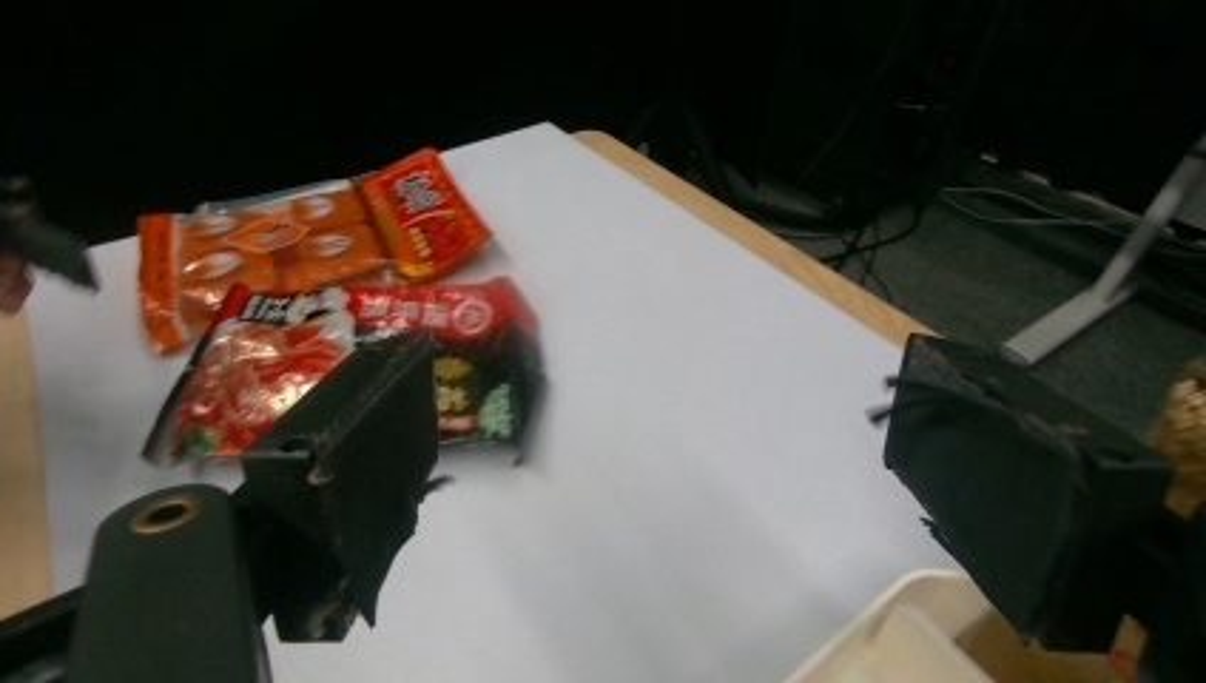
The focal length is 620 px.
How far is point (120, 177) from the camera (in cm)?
107.0
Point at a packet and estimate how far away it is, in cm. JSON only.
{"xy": [374, 229], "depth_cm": 51.7}
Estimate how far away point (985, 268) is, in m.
1.586
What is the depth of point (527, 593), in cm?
30.5
